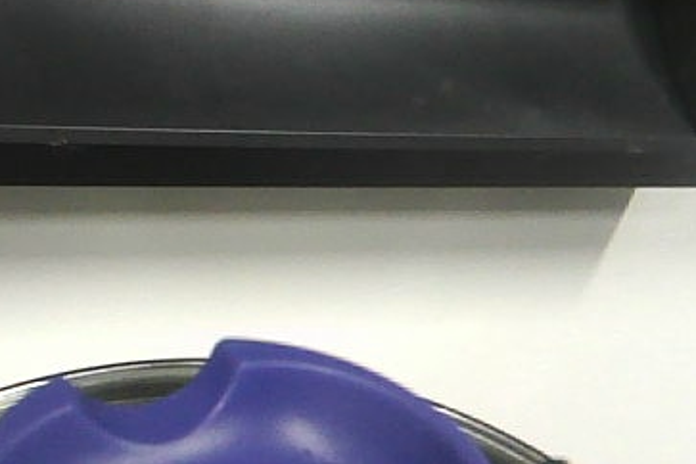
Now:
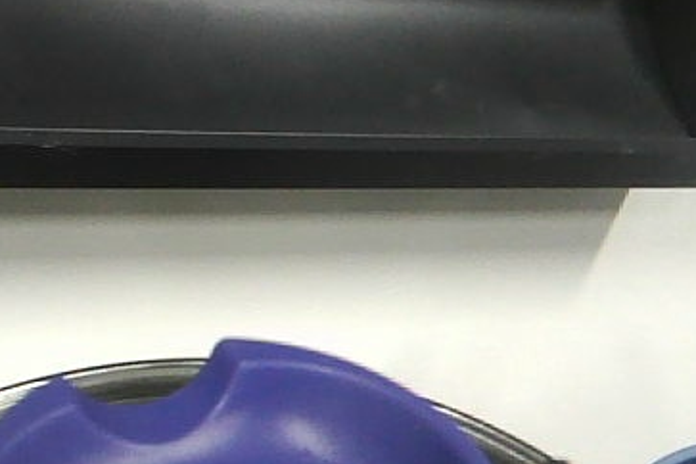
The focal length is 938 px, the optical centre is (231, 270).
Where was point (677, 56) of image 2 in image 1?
[685, 56]
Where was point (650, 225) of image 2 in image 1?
[657, 225]
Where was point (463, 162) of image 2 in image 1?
[469, 161]
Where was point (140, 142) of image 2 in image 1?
[146, 141]
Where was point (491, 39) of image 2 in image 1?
[498, 38]
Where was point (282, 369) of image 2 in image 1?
moved
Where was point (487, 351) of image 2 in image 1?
[493, 352]
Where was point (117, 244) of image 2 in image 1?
[122, 243]
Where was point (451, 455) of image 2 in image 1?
on the gripper
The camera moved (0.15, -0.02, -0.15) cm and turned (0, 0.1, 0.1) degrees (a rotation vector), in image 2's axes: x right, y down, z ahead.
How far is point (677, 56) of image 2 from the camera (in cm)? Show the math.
Same point in image 1: (685, 56)
Lens distortion: small
Corrected for the turn = (685, 56) rotated by (0, -0.1, -0.1) degrees = (683, 55)
Disparity in x = 683 - 677 = 6 px, too small to triangulate
Estimated depth: about 44.7 cm
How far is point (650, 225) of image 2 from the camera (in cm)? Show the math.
Same point in image 1: (657, 225)
Lens distortion: small
Corrected for the turn = (657, 225) rotated by (0, -0.1, -0.1) degrees = (655, 224)
Disparity in x = 655 - 650 = 5 px, too small to triangulate
Estimated depth: about 51.9 cm
